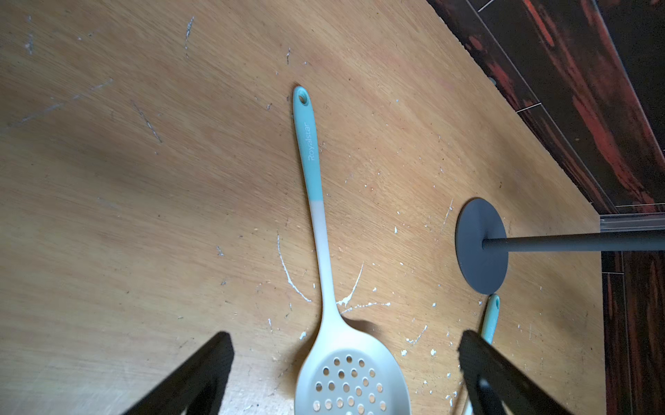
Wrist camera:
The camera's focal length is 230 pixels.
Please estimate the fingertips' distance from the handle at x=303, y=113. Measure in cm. 19.3
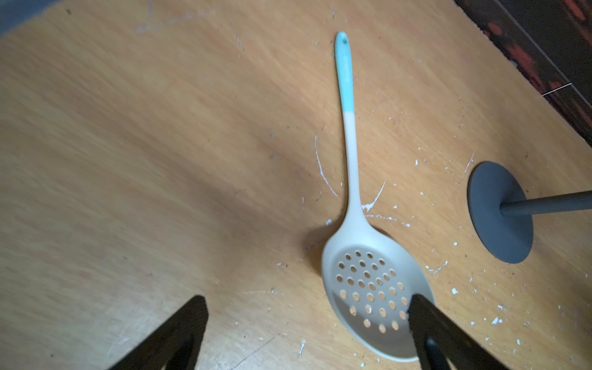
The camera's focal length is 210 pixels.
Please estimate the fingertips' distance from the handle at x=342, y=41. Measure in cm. 27.3
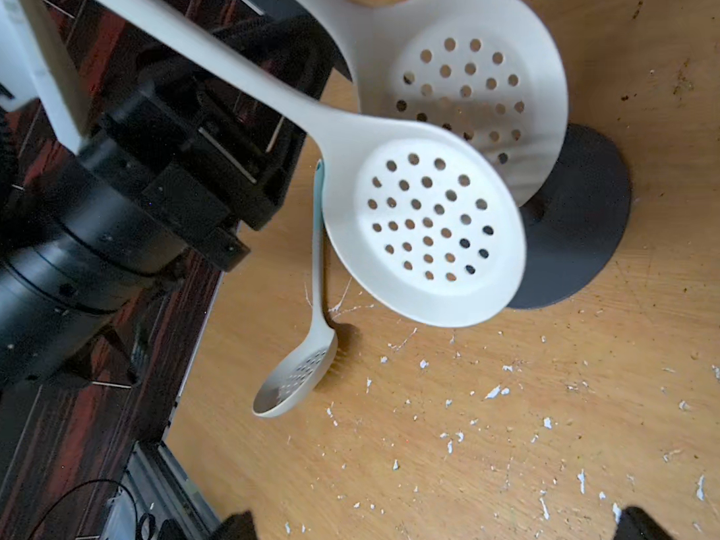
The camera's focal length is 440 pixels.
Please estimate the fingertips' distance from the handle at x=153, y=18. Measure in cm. 16.2
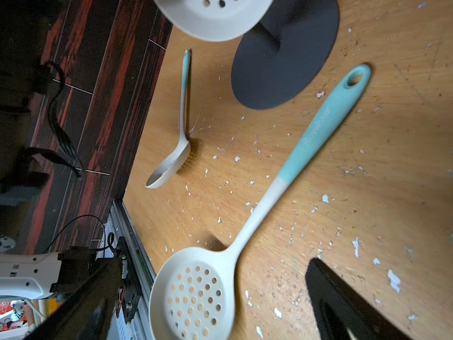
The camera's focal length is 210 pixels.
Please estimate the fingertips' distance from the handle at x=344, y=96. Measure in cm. 16.4
